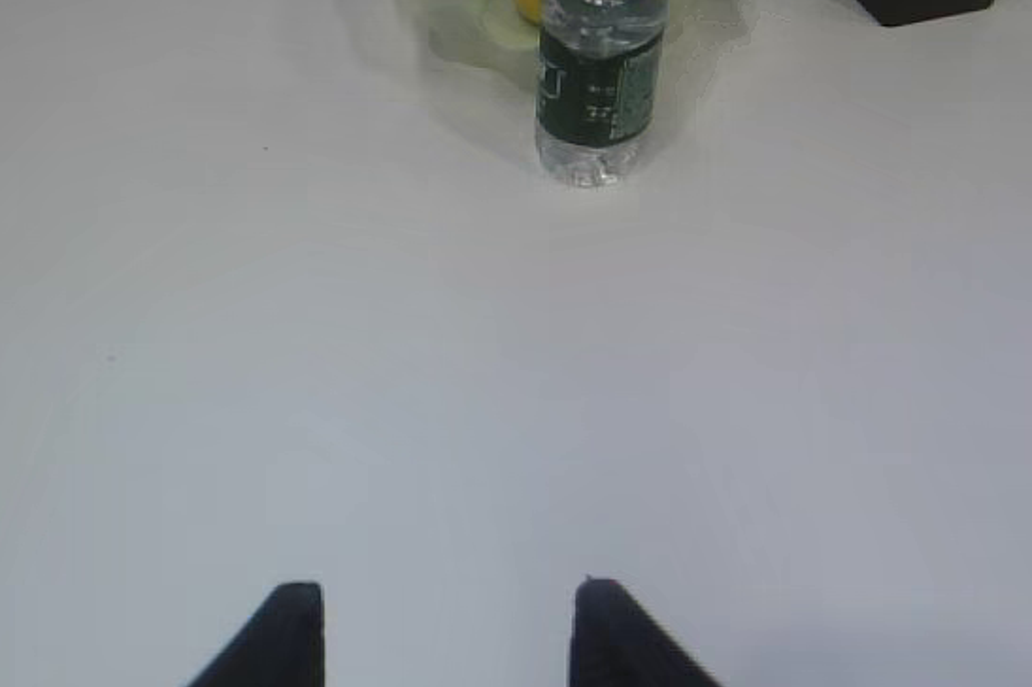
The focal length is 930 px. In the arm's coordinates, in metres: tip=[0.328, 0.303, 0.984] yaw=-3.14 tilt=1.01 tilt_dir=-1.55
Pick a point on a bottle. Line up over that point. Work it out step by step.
Bottle: at (602, 27)
Going straight down, the gripper lands: below the image
Offset right in the image ≈ 0.071 m
Offset up in the image ≈ 0.348 m
Image right, in the arm's axes = (cos(yaw), sin(yaw)) = (cos(-3.14), sin(-3.14)) = (-1.000, -0.002)
Image up, in the arm's axes = (-sin(yaw), cos(yaw)) = (0.002, -1.000)
Move = offset right × image right + offset up × image up = 0.071 × (-1.000, -0.002) + 0.348 × (0.002, -1.000) = (-0.070, -0.348) m
Goal = tip + move = (0.328, 0.303) + (-0.070, -0.348) = (0.258, -0.045) m
Length of the move = √((-0.070)² + (-0.348)²) = 0.355 m
Lined up already (within 0.02 m)? 0.355 ≥ 0.02, so no
